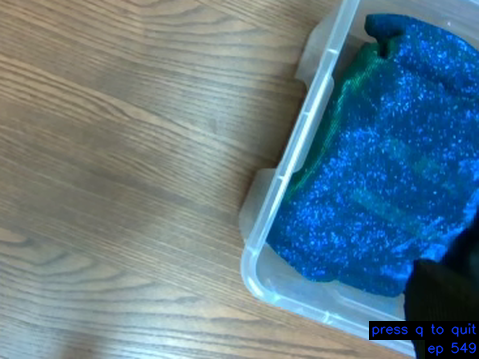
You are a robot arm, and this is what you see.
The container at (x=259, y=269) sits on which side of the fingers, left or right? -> right
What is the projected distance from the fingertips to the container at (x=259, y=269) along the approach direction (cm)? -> 16.6
